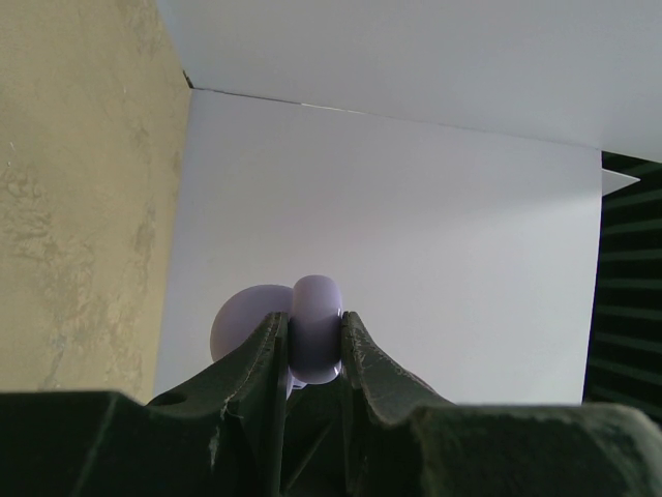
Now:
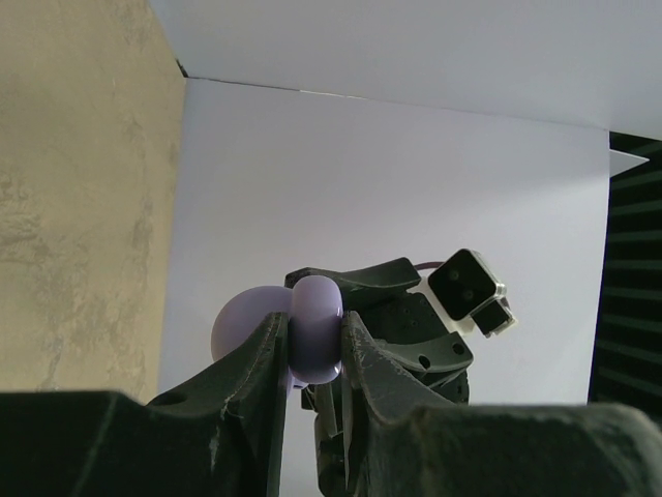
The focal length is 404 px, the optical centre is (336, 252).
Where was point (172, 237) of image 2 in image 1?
[172, 243]
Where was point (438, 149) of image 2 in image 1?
[435, 164]
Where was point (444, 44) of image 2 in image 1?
[443, 62]
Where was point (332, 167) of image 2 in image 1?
[332, 178]
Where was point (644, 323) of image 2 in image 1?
[637, 342]
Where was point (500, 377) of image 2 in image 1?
[493, 390]
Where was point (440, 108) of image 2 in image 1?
[438, 124]
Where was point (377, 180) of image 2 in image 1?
[375, 192]
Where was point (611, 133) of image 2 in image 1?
[604, 152]
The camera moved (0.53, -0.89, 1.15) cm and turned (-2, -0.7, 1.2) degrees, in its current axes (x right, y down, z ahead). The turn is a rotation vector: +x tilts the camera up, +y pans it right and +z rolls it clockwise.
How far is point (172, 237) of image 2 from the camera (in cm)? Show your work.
Match in image 1: (172, 243)
Lens distortion: small
With the camera's turn undone = (172, 243) rotated by (2, 0.7, -1.2) degrees = (177, 232)
Shift in x = 177 - 172 = 5 px, too small to triangulate
Depth ≈ 73.2 cm
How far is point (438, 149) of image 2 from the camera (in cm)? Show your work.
Match in image 1: (435, 164)
Lens distortion: small
With the camera's turn undone = (435, 164) rotated by (2, 0.7, -1.2) degrees = (439, 147)
Shift in y = 147 - 149 = -2 px, too small to triangulate
Depth ≈ 84.2 cm
